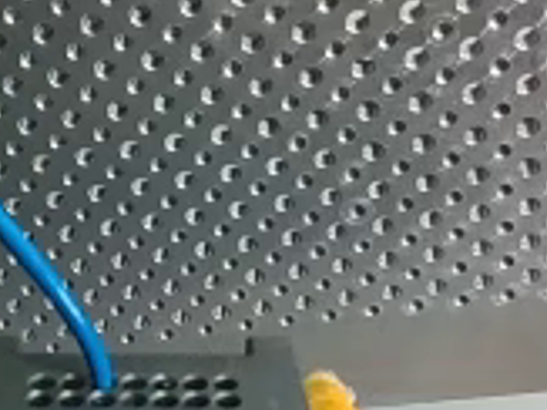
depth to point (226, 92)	416 millimeters
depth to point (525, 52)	409 millimeters
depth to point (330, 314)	494 millimeters
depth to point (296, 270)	477 millimeters
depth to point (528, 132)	434 millimeters
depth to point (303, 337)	502 millimeters
